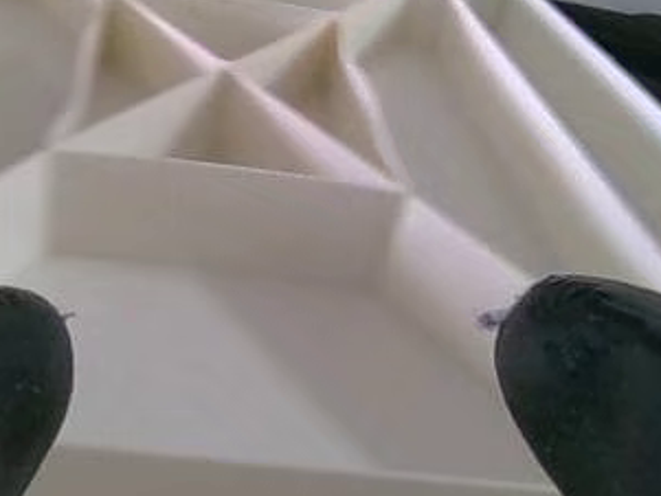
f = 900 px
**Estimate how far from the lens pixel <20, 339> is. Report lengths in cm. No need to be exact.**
About 9 centimetres

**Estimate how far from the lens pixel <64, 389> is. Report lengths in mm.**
About 95 millimetres

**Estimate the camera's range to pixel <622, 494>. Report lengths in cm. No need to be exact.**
About 8 centimetres

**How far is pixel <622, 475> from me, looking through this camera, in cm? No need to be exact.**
About 8 centimetres

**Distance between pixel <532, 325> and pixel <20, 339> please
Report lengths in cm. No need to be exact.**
About 5 centimetres

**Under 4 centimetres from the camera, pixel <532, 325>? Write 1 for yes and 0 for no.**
0

